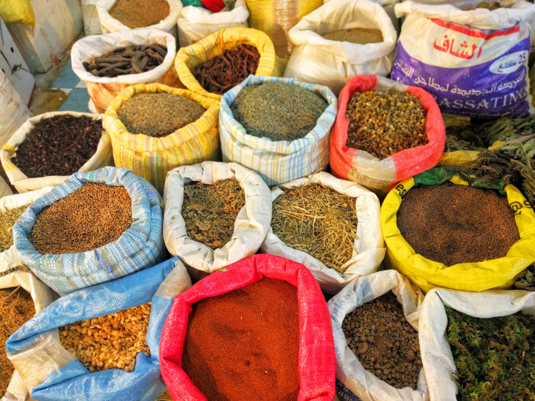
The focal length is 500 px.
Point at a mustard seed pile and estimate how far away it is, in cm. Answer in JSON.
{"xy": [83, 220], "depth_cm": 148.1}
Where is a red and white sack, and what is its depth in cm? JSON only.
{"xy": [395, 162], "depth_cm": 157.7}
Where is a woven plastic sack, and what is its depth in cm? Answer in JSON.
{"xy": [105, 256], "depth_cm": 136.6}
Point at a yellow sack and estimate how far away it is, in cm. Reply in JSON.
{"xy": [167, 146], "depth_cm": 164.1}
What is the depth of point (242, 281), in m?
1.39
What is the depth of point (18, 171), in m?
1.70
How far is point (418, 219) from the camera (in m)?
1.55
